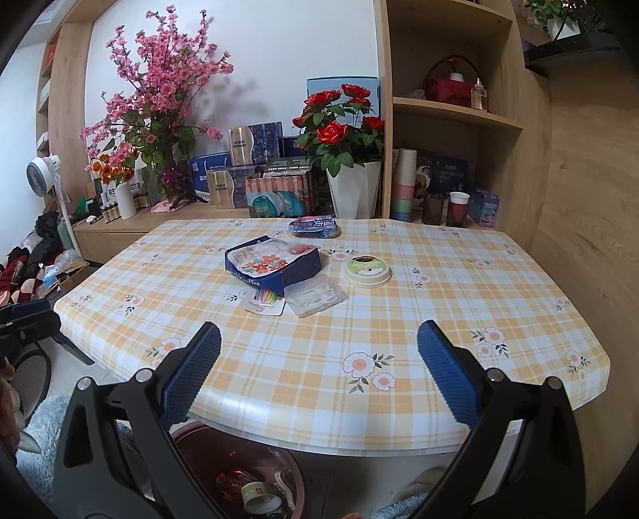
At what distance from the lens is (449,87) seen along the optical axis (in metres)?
0.60

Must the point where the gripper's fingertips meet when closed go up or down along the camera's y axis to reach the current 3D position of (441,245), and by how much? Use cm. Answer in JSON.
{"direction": "up", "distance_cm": 6.3}

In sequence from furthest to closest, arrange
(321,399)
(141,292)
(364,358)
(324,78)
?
1. (324,78)
2. (141,292)
3. (364,358)
4. (321,399)

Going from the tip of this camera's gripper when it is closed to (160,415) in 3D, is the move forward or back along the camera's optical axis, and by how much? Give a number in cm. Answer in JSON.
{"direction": "back", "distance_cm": 7.6}

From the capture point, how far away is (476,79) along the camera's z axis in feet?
1.98

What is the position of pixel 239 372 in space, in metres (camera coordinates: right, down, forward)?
(-0.100, 0.144, 0.269)

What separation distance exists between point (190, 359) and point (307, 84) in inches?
38.72

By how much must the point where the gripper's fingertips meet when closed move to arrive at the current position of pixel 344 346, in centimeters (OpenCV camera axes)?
(3.1, 8.2, 17.8)

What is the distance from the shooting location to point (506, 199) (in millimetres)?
624

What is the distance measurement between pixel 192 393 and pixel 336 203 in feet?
2.33

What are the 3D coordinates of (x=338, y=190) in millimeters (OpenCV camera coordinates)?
(55, -193, 704)

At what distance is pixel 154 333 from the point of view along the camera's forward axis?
31.5 centimetres

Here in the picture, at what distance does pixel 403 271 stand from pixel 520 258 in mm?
357

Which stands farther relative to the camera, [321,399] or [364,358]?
[364,358]

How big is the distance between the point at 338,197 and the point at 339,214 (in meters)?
0.06

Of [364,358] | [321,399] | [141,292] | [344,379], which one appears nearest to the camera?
[321,399]

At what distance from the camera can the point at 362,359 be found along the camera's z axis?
0.940ft

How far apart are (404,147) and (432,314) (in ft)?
2.48

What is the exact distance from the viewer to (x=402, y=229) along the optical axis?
25.08 inches

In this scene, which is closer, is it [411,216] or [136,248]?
[136,248]

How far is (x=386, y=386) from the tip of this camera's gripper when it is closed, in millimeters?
180

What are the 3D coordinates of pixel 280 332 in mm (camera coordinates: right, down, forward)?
(-56, 107, 333)

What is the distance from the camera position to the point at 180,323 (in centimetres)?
34.0

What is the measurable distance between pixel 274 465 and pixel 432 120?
116.7cm

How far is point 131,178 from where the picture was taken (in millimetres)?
976

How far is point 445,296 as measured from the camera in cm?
38.2

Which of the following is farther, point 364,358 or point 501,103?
point 501,103
